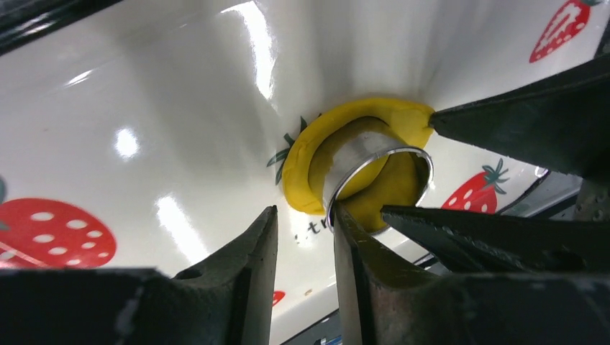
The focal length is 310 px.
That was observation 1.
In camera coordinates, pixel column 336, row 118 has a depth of 0.154 metres.
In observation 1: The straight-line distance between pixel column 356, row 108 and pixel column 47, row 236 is 0.149 metres.
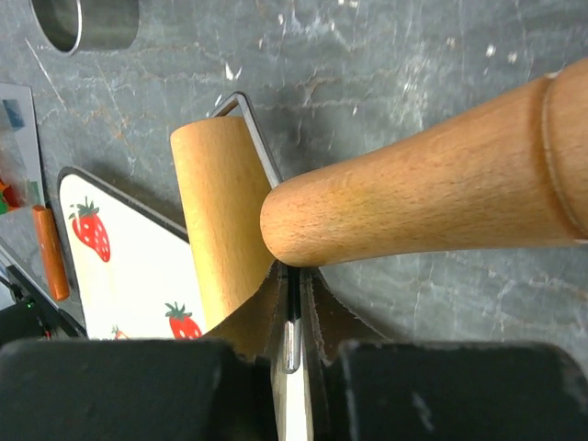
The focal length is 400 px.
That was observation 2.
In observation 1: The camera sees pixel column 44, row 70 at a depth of 0.096 metres.
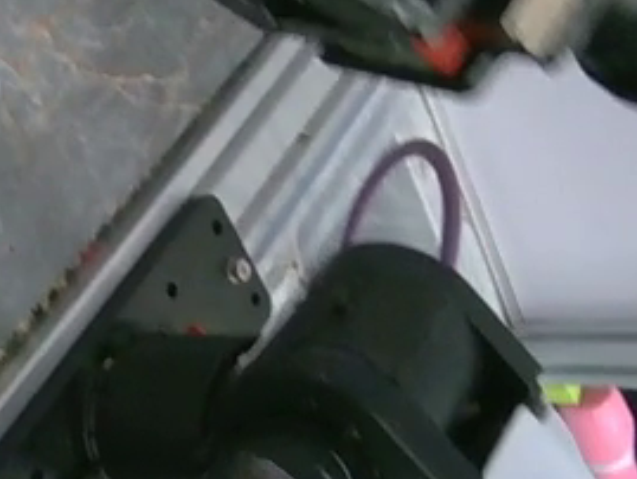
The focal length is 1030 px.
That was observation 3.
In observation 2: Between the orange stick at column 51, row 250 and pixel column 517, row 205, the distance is 0.480 metres.
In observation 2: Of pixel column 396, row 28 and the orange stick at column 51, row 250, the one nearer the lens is pixel column 396, row 28.
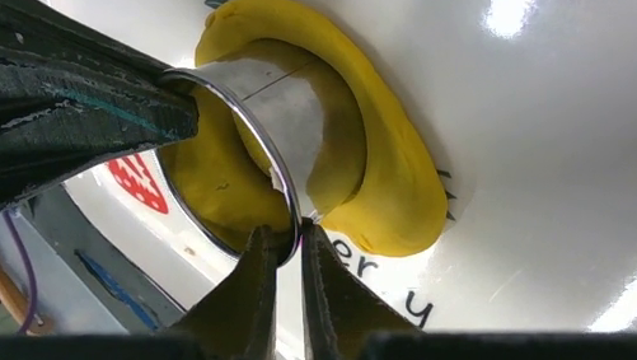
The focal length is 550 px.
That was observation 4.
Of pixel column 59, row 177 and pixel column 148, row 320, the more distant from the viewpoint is pixel column 148, row 320.
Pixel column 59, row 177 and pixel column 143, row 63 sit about 0.037 metres from each other.
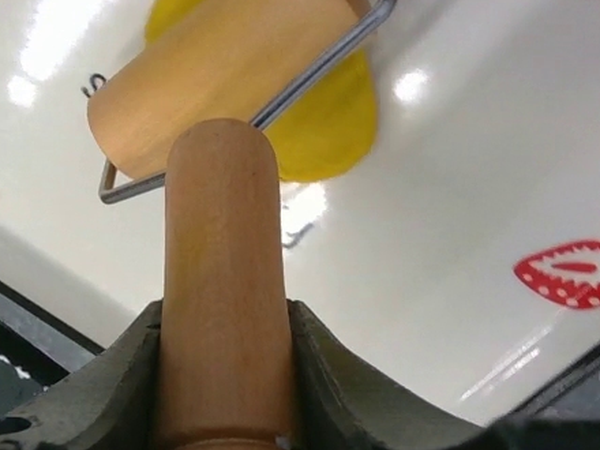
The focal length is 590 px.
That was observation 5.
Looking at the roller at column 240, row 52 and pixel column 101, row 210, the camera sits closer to the roller at column 240, row 52.
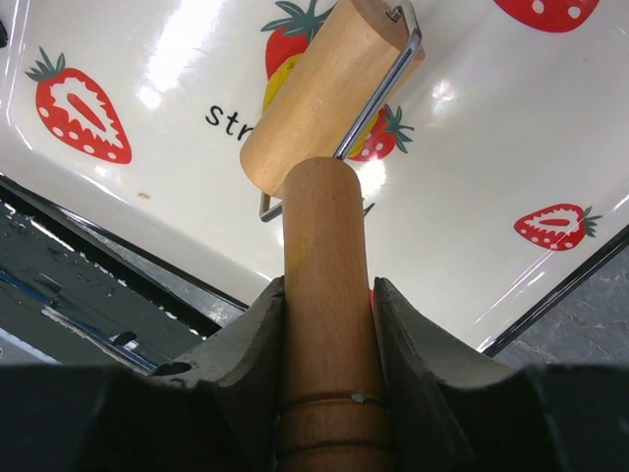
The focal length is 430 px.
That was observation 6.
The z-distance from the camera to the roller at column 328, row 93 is 0.175 metres.
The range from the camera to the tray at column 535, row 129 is 0.213 metres.
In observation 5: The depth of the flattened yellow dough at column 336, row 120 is 0.220 metres.
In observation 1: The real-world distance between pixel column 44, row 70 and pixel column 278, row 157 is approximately 0.094 metres.
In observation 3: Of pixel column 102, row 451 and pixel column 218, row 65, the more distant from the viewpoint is pixel column 218, row 65.
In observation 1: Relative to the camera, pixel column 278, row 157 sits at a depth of 0.157 metres.
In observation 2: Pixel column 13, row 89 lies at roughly 0.384 metres from the camera.
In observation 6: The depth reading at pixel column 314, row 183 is 0.131 metres.
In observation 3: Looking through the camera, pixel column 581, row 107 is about 0.606 metres away.
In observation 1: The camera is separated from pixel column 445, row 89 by 0.176 metres.
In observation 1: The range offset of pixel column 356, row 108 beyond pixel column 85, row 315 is 0.124 metres.
